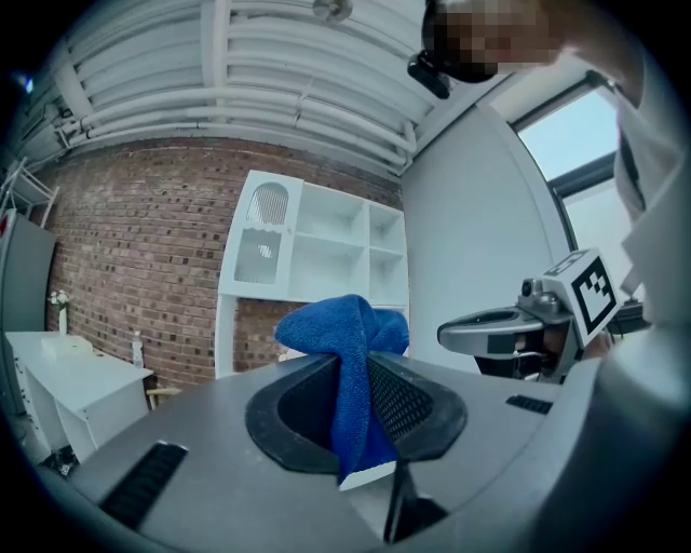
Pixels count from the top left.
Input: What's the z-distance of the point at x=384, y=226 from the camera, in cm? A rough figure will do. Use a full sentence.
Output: Relative to the camera, the point at x=384, y=226 sits at a depth of 121 cm.
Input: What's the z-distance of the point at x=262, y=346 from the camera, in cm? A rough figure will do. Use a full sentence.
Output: Relative to the camera, the point at x=262, y=346 sits at a depth of 87 cm.
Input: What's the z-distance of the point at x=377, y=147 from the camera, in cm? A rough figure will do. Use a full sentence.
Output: Relative to the camera, the point at x=377, y=147 sits at a depth of 113 cm.
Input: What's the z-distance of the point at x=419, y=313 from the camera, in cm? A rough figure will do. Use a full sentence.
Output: Relative to the camera, the point at x=419, y=313 sits at a depth of 129 cm.
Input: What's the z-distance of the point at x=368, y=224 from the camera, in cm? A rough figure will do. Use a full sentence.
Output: Relative to the camera, the point at x=368, y=224 sits at a depth of 95 cm.
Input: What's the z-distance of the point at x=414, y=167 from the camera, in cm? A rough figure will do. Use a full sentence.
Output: Relative to the camera, the point at x=414, y=167 sits at a depth of 144 cm.
